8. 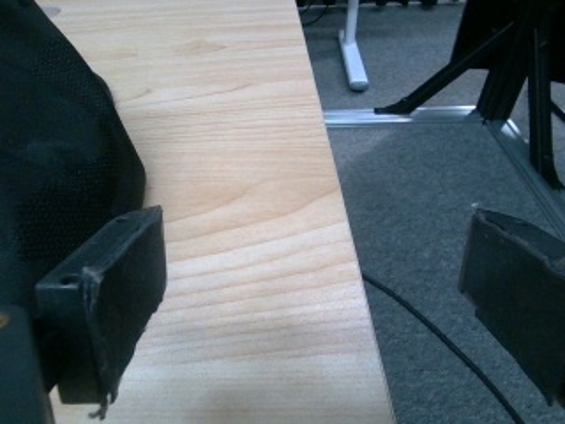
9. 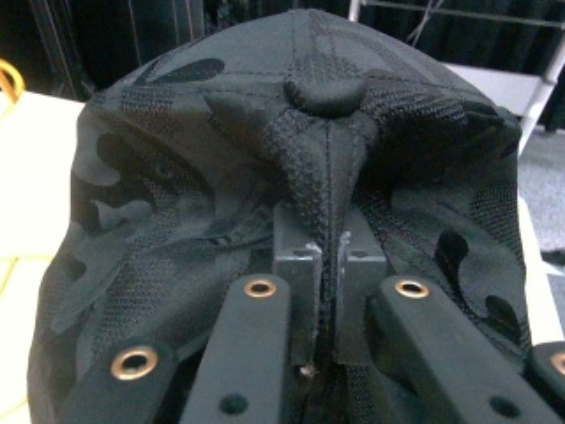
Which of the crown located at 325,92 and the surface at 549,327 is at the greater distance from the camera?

Looks like the surface at 549,327.

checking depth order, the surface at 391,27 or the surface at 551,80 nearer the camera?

the surface at 551,80

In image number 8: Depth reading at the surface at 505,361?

769 millimeters, roughly.

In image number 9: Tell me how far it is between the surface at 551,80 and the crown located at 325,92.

approx 1665 millimeters

